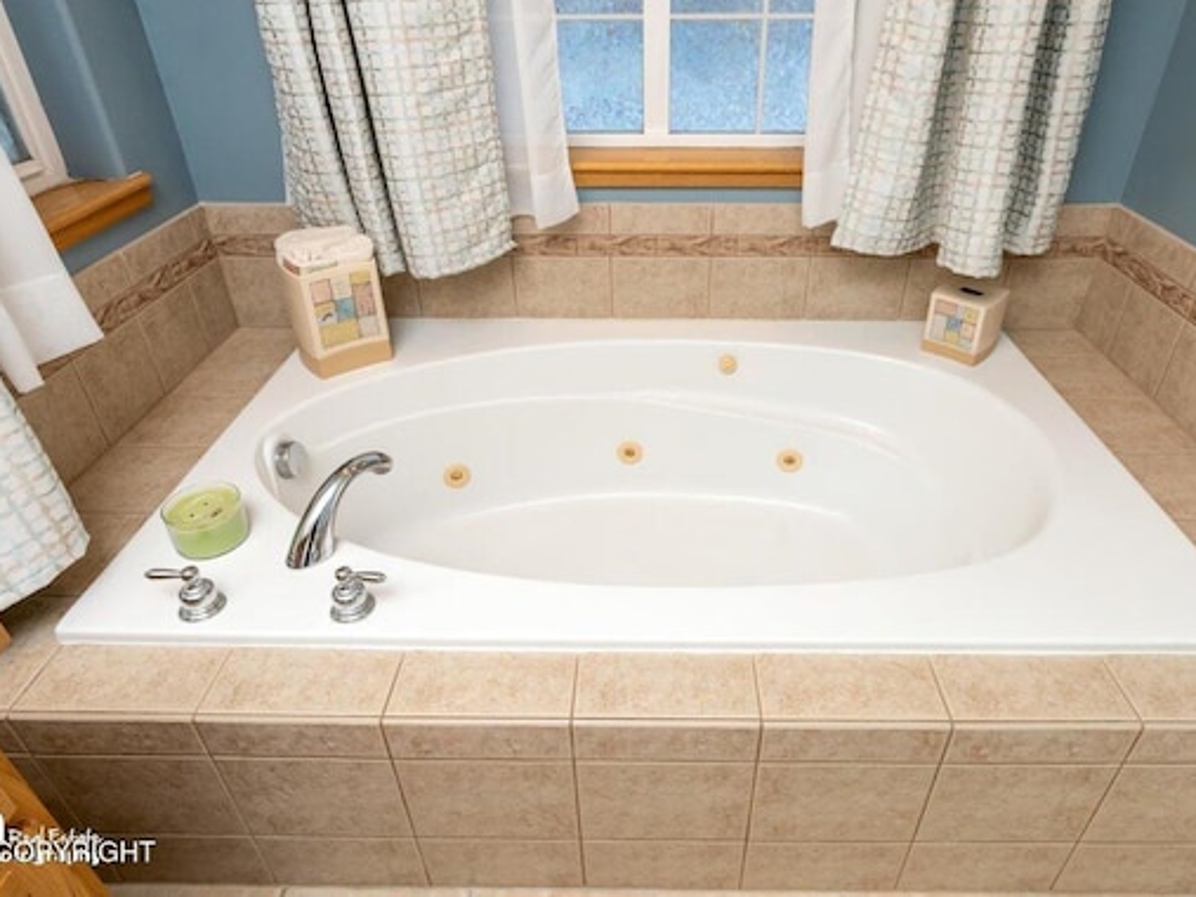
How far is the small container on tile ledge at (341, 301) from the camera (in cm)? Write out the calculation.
Endpoints: (315, 227), (352, 371)
Real span ≈ 31.5 cm
Span in pixels = √((352 − 315)² + (371 − 227)²) = 149 px
Focal length ≈ 730 px
Distance from the camera = focal length × real span / span in pixels = 730 × 31.5 / 149 = 154.3 cm
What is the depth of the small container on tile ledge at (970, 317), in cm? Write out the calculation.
Endpoints: (973, 280), (955, 361)
Real span ≈ 18.9 cm
Span in pixels = √((973 − 955)² + (361 − 280)²) = 83 px
Distance from the camera = focal length × real span / span in pixels = 730 × 18.9 / 83 = 166.2 cm
